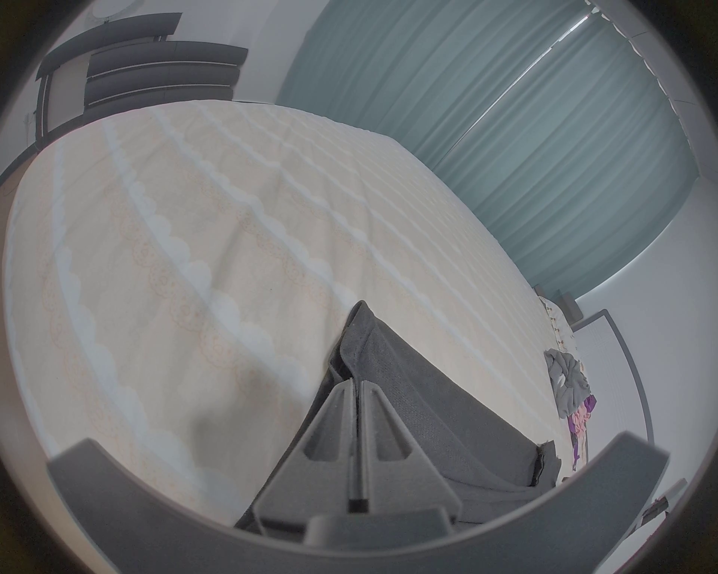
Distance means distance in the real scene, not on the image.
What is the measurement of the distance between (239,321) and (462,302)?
0.290 meters

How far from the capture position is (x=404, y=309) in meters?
0.194

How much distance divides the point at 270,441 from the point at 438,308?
21.7 centimetres

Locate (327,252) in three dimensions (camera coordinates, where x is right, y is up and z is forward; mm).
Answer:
(-28, 32, 174)

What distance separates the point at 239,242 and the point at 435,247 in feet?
0.988

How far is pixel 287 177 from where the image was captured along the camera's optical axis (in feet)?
0.677

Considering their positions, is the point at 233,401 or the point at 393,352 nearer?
the point at 233,401

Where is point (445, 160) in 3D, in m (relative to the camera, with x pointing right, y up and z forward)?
(0.632, 0.914, 1.168)

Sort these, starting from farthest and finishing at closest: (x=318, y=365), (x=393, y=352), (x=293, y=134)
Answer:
(x=293, y=134)
(x=393, y=352)
(x=318, y=365)

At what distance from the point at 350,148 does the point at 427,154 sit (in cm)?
114.5

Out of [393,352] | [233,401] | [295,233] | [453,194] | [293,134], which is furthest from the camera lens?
[453,194]

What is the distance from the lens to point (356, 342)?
0.131 meters

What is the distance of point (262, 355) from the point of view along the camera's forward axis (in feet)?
0.337

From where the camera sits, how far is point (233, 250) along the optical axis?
0.124m

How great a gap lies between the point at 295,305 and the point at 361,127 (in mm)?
1741

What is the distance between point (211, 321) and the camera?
9.5cm

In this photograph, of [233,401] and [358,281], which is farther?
[358,281]

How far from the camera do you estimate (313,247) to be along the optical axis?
0.552ft

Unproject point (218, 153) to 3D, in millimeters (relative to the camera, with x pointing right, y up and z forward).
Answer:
(-163, 157, 166)

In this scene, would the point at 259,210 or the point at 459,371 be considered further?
the point at 459,371

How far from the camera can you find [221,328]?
97 mm

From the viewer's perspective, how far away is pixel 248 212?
0.148 meters

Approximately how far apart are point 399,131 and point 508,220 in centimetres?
106.3
